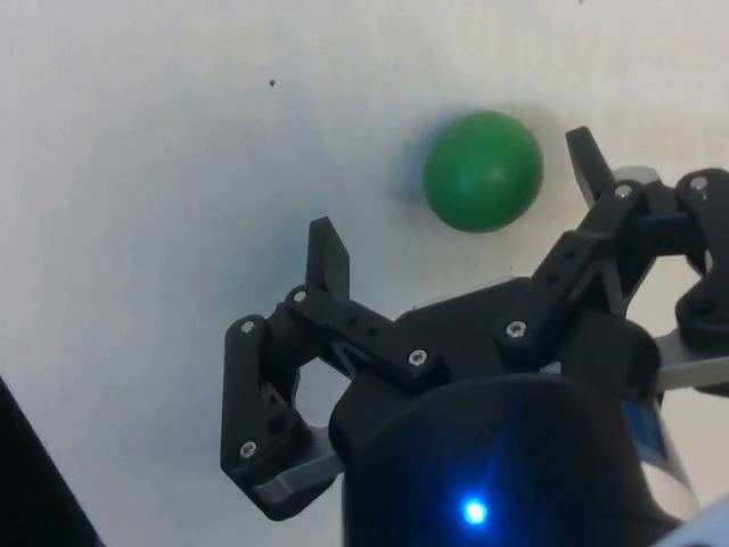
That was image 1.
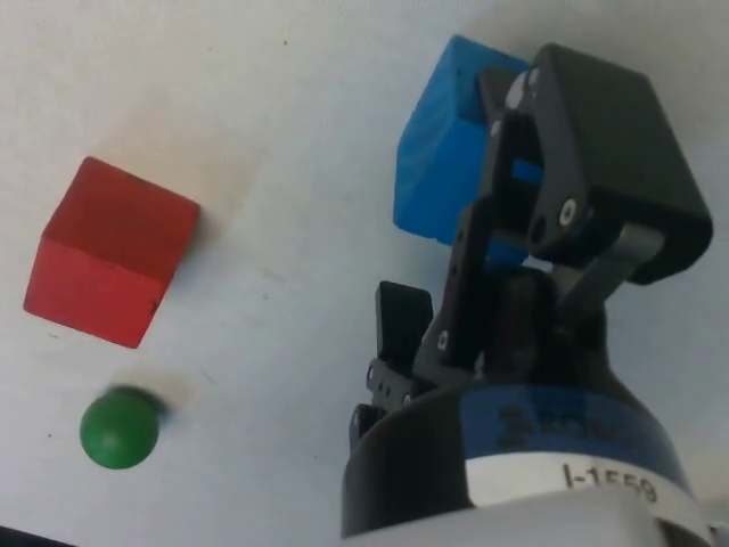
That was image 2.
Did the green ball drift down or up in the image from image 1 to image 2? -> Down.
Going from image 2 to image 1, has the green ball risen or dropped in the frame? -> Risen.
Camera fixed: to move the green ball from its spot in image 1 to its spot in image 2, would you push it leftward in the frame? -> Yes.
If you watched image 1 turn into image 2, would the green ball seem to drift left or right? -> Left.
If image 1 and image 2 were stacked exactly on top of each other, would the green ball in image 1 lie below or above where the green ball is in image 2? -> Above.
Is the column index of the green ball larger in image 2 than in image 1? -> No.
